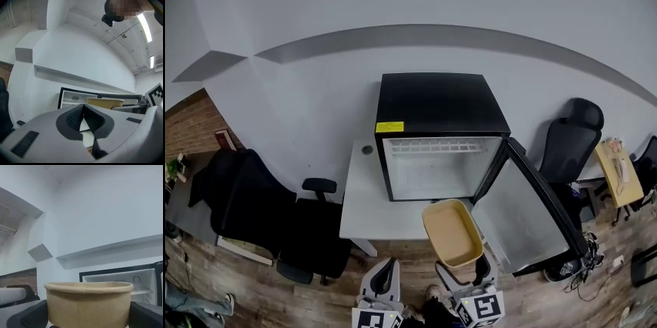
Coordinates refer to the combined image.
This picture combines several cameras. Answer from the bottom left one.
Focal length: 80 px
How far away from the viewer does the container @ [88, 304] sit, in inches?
Roughly 2.0 inches from the viewpoint.
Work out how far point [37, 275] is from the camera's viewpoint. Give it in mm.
The depth is 1074 millimeters.
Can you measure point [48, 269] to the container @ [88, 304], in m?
Approximately 1.042 meters.
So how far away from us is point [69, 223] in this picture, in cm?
Roughly 104.7 centimeters from the viewpoint.
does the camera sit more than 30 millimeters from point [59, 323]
Yes
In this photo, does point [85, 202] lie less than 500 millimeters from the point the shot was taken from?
No
